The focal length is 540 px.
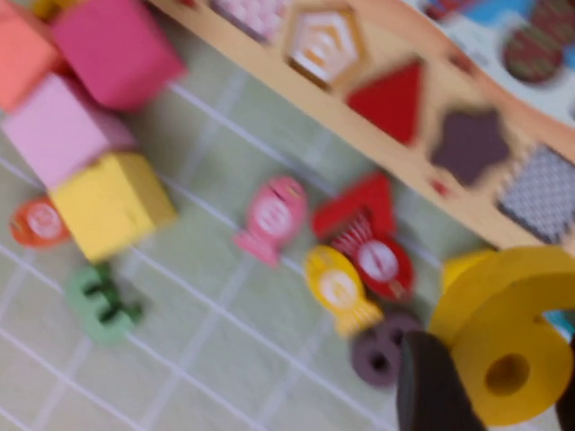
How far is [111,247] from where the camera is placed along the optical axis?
0.802ft

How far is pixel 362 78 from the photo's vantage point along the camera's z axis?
0.25m

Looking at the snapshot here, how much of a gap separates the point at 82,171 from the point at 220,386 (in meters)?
0.13

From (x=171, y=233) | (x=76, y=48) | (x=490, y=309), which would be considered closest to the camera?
(x=490, y=309)

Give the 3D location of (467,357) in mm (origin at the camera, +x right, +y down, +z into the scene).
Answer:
(37, 27, 109)

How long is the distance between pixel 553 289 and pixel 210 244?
192 millimetres

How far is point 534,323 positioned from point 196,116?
19.9 centimetres

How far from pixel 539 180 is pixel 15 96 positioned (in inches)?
9.24

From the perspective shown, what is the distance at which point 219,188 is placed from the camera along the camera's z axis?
0.27m

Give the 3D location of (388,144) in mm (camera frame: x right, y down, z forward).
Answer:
(51, -37, 256)

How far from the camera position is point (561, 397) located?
11.5 cm

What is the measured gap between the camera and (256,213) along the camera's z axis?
265mm

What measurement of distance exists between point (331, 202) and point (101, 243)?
0.11 meters

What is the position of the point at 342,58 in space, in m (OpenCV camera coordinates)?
(0.029, -0.076, 0.254)

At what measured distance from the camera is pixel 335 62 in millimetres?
255

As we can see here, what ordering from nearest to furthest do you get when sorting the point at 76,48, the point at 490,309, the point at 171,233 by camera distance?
the point at 490,309
the point at 76,48
the point at 171,233

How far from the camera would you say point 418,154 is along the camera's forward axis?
25.5cm

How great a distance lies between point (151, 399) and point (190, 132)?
14.3 cm

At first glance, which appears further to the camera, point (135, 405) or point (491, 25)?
point (135, 405)

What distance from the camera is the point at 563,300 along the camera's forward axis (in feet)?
0.35

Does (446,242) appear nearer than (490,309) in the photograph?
No

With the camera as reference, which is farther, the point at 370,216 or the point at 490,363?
the point at 370,216

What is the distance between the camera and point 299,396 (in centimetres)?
27.9
